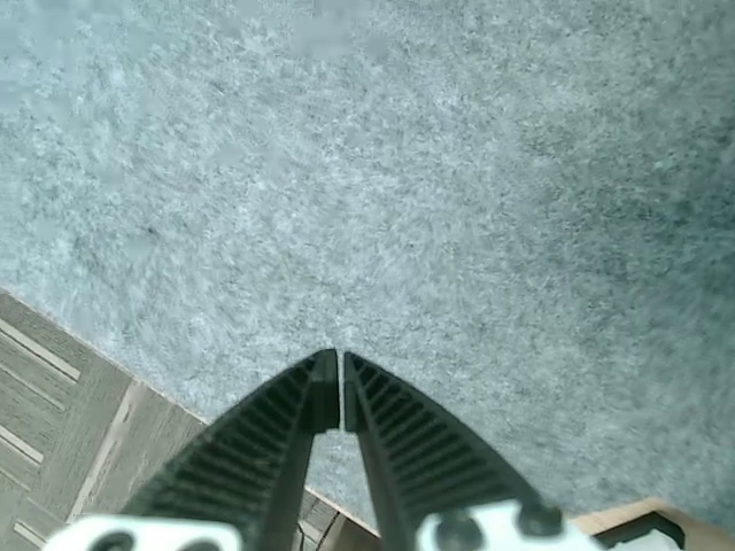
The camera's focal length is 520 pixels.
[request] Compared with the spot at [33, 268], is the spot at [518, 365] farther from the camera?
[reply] No.
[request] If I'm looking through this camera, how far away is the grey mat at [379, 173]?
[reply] ~0.241 metres.
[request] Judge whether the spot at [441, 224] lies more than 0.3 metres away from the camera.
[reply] No.
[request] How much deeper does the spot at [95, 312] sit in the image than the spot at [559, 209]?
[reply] ~0.059 metres.
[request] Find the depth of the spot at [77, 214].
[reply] ~0.279 metres.
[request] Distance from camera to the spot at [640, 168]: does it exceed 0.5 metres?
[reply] No.
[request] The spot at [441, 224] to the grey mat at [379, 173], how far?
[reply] ~0.037 metres.
